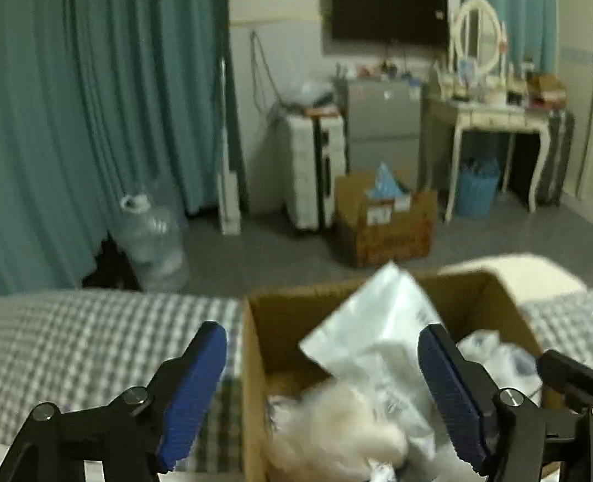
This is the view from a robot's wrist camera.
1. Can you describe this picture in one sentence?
A two-fingered gripper is held over an open cardboard box of white bags and a fluffy item on a checked bed, with curtains, luggage and furniture in the room behind.
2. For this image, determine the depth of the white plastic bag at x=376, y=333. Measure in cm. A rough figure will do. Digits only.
23
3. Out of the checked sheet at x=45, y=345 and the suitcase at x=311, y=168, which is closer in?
checked sheet
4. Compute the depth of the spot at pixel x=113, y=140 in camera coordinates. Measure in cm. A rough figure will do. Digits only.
176
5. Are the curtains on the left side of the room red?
No, they are blue-green.
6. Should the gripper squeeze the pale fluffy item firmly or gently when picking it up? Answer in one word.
Gently
